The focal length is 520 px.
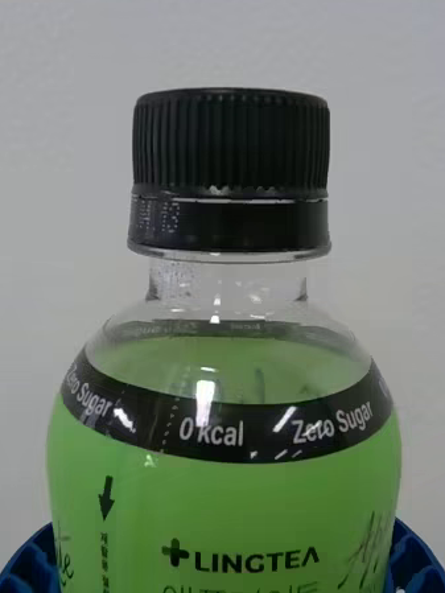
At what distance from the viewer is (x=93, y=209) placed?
20.1cm

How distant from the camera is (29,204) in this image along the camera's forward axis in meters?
0.201

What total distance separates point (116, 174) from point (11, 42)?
0.058 meters

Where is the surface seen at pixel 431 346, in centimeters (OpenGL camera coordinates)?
(8.1, -2.0, -19.9)

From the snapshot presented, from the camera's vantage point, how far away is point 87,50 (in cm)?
19.0

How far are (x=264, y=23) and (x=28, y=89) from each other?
0.287 feet

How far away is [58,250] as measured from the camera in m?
0.203

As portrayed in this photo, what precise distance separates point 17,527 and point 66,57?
198 mm

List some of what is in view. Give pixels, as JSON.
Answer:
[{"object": "green bottle", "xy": [226, 499]}]

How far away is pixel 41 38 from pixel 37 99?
0.020 metres

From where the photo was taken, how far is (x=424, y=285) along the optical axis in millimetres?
196

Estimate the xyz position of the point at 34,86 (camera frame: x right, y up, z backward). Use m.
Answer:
(-0.068, 0.076, -0.193)

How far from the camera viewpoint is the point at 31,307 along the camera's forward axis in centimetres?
20.7

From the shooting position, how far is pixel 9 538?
0.755 feet

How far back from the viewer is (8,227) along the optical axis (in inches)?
7.98
